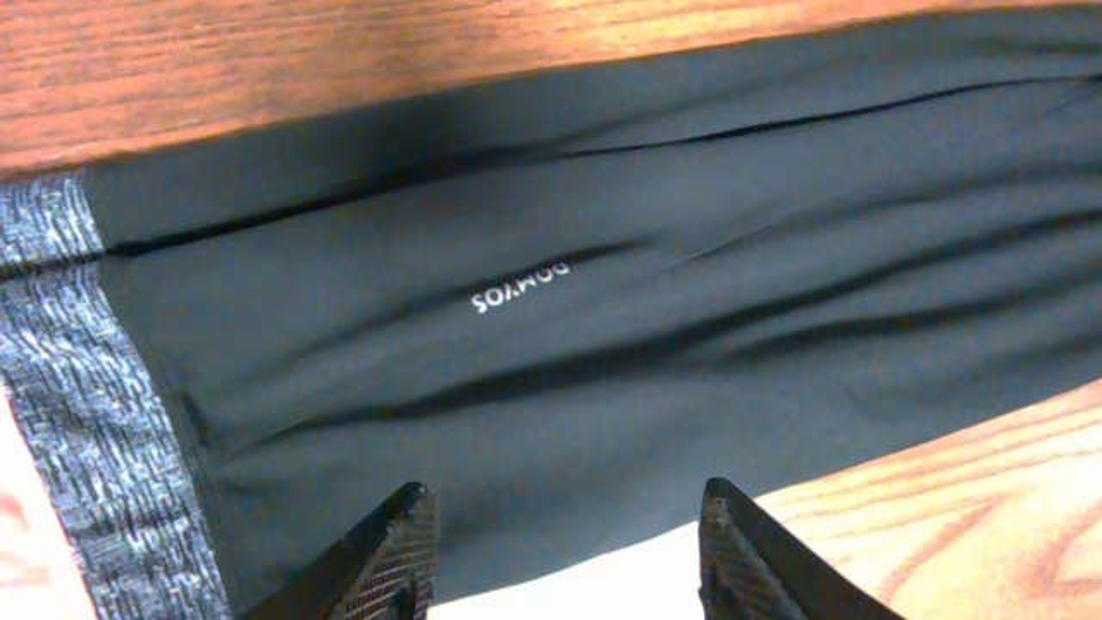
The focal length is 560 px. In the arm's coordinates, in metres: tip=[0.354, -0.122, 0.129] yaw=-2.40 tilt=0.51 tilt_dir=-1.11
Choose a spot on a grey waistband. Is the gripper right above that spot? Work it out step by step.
Grey waistband: pixel (85, 379)
Spot straight below the gripper: (500, 403)
Error right in the image: about -0.141 m
Error up in the image: about 0.011 m
Image right, in the arm's axes = (cos(yaw), sin(yaw)) = (cos(-2.40), sin(-2.40)) = (-0.737, -0.675)
Image up, in the arm's axes = (-sin(yaw), cos(yaw)) = (0.675, -0.737)
Move = error right * image right + error up * image up = -0.141 * (-0.737, -0.675) + 0.011 * (0.675, -0.737) = (0.111, 0.087) m
New position = tip + move = (0.354, -0.122) + (0.111, 0.087) = (0.465, -0.035) m
Length of the move = sqrt(0.111^2 + 0.087^2) = 0.141 m
Lined up (within 0.02 m)? 0.141 >= 0.02, so no
